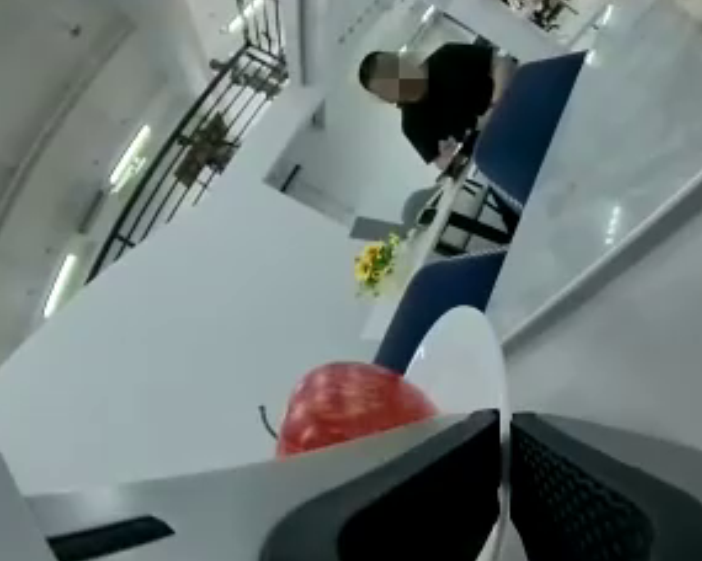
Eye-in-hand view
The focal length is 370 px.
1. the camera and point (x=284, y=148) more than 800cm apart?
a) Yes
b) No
b
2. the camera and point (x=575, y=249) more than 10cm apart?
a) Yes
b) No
a
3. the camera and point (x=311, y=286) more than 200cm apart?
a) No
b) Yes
b
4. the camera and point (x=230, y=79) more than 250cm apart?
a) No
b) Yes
b
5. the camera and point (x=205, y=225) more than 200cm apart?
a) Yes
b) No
a
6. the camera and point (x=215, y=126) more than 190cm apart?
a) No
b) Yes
b
